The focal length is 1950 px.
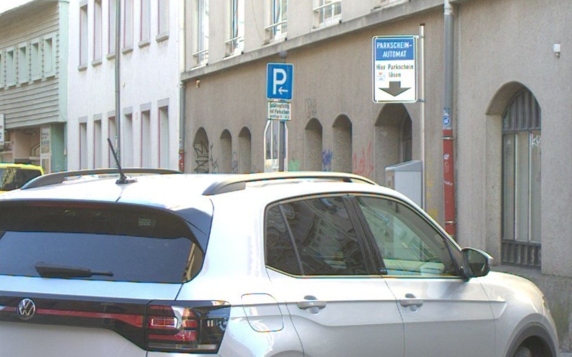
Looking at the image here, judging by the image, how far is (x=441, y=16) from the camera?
2262 centimetres

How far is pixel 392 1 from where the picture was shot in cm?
2505

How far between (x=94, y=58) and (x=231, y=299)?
150ft

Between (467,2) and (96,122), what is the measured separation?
3204 cm

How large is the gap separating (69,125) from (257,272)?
48107mm

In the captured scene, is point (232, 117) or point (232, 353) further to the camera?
point (232, 117)

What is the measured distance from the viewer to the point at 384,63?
83.2 ft

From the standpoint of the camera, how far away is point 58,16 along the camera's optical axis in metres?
56.4

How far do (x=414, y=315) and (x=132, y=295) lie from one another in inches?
65.4

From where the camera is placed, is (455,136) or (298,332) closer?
(298,332)

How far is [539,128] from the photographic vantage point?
795 inches

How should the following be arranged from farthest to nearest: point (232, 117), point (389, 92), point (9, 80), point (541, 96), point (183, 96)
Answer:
point (9, 80), point (183, 96), point (232, 117), point (389, 92), point (541, 96)

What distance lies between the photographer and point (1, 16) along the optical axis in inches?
2605

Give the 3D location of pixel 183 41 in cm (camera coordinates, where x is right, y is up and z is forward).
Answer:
(-217, 289, 4120)

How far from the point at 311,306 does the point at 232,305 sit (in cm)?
52

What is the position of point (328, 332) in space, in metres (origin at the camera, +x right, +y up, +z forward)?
(0.18, -0.66, 8.34)

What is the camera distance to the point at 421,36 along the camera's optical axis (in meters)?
22.1

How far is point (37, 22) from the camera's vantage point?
59.7 metres

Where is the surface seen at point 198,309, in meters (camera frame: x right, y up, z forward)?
(-0.35, -0.52, 7.75)

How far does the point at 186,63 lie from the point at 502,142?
20523 millimetres

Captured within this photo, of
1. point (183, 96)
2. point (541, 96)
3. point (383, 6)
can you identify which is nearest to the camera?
point (541, 96)

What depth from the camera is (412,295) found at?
354 inches

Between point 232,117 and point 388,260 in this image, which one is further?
point 232,117
